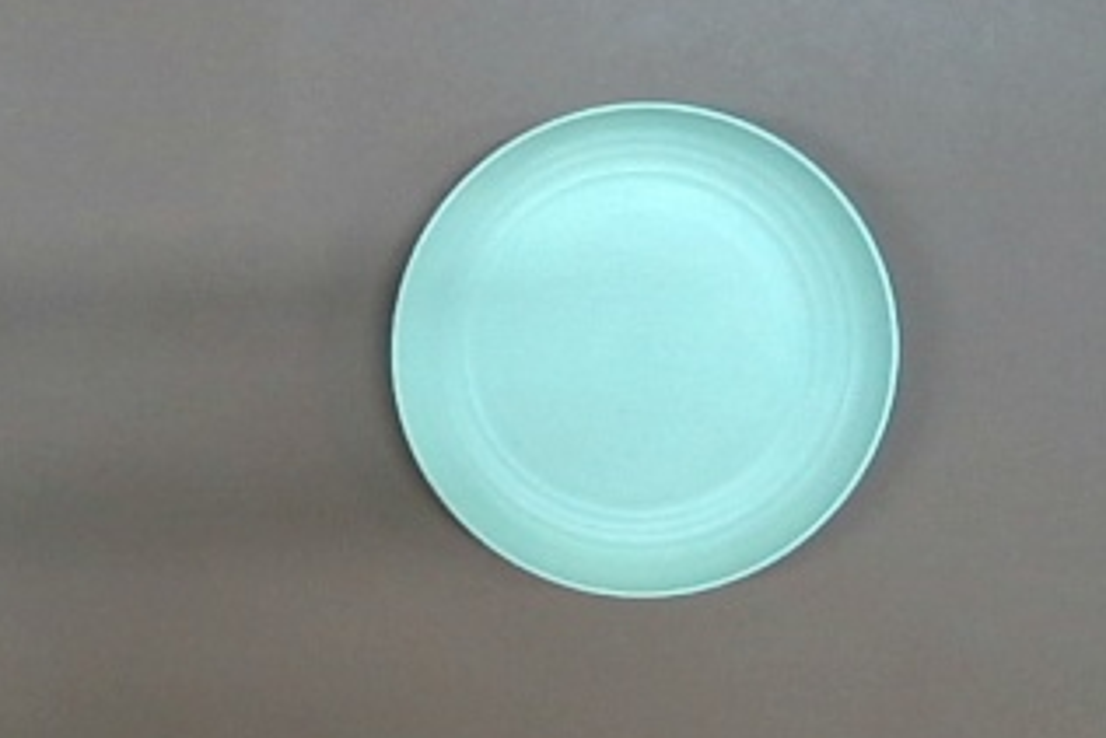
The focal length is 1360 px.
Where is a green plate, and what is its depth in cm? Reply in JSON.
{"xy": [645, 323], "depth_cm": 61.6}
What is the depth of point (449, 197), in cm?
59.9
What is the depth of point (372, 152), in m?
0.617
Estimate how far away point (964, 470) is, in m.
0.625
